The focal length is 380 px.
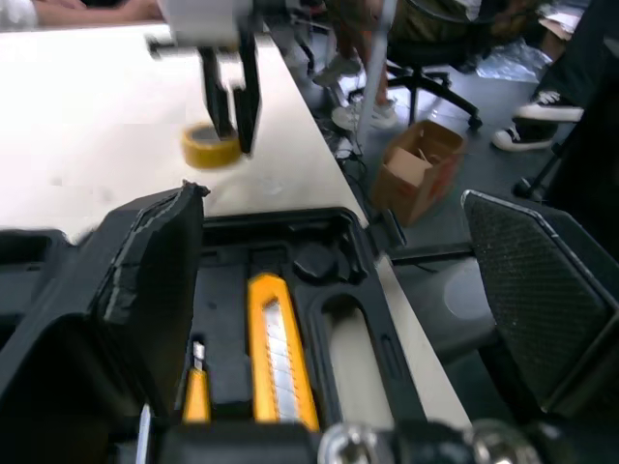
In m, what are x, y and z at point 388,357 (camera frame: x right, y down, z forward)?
(0.043, 0.070, 0.211)

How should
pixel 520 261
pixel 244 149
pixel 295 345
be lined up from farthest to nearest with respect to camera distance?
pixel 244 149, pixel 295 345, pixel 520 261

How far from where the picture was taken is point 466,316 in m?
0.407

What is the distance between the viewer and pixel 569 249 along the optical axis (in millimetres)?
63

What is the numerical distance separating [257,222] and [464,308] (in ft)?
0.865

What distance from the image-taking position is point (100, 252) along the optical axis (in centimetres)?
6.1

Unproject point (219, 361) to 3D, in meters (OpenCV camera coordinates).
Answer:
(-0.052, 0.074, 0.214)

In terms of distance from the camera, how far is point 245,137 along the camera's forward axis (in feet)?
0.957

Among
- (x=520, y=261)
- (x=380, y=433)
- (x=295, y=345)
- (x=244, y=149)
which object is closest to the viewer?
(x=380, y=433)

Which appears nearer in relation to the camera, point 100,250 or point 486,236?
point 100,250

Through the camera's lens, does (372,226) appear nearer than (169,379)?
No

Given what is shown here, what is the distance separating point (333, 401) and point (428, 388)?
0.067 metres

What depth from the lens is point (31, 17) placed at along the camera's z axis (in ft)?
2.379

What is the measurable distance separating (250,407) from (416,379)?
104mm

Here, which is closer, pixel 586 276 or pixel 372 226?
pixel 586 276

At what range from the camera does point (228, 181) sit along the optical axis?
368 mm

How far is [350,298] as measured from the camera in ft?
0.786

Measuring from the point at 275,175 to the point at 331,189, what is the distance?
0.059 metres

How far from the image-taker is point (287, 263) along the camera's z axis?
27.3cm

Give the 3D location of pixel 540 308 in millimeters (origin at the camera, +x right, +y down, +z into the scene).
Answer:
(42, 14, 68)

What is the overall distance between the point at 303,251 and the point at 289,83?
1.075 ft

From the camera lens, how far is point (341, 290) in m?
0.240
